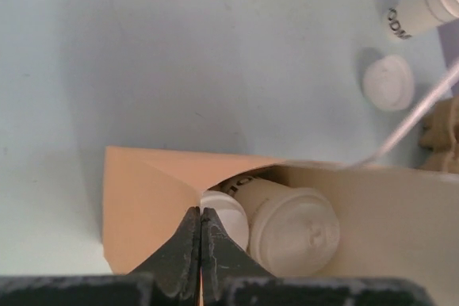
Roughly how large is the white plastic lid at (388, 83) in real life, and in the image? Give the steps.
True span ≈ 9.1 cm
Edges: (388, 55), (388, 110)
Span in pixels = 110 - 55 = 55 px
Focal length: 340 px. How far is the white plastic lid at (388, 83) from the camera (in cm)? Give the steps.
Distance from the camera = focal length · true span / span in pixels = 340 · 9.1 / 55 = 56.3 cm
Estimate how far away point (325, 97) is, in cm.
55.0
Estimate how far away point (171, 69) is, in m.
0.45
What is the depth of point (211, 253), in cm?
9.3
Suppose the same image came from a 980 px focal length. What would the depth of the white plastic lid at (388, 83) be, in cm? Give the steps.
Distance from the camera = focal length · true span / span in pixels = 980 · 9.1 / 55 = 162.1 cm
